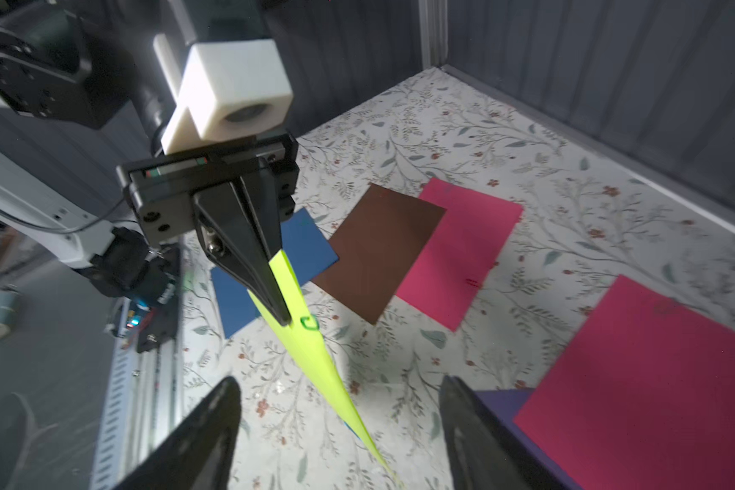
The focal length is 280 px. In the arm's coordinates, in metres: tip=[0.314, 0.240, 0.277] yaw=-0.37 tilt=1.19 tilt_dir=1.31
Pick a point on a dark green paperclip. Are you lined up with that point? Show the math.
Dark green paperclip: pixel (303, 319)
Spot straight below the gripper: (411, 461)
Offset right in the image ≈ -0.027 m
Offset up in the image ≈ 0.038 m
Image right, in the arm's axes = (cos(yaw), sin(yaw)) = (cos(-0.37), sin(-0.37)) = (0.932, -0.362)
Image up, in the arm's axes = (-sin(yaw), cos(yaw)) = (0.362, 0.932)
Move = offset right · image right + offset up · image up = -0.027 · (0.932, -0.362) + 0.038 · (0.362, 0.932) = (-0.011, 0.045) m
New position = tip + move = (0.314, 0.240) + (-0.011, 0.045) = (0.303, 0.285) m
Distance to move = √((-0.011)² + 0.045²) = 0.046 m
Lined up (within 0.02 m)? 0.046 ≥ 0.02, so no
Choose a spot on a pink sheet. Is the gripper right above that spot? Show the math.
Pink sheet: pixel (642, 411)
Spot straight below the gripper: (411, 461)
Offset right in the image ≈ 0.214 m
Offset up in the image ≈ 0.032 m
Image right, in the arm's axes = (cos(yaw), sin(yaw)) = (cos(-0.37), sin(-0.37)) = (0.932, -0.362)
Image up, in the arm's axes = (-sin(yaw), cos(yaw)) = (0.362, 0.932)
Move = offset right · image right + offset up · image up = 0.214 · (0.932, -0.362) + 0.032 · (0.362, 0.932) = (0.211, -0.048) m
New position = tip + move = (0.314, 0.240) + (0.211, -0.048) = (0.525, 0.192) m
Distance to move = √(0.211² + (-0.048)²) = 0.216 m
Lined up (within 0.02 m)? 0.216 ≥ 0.02, so no
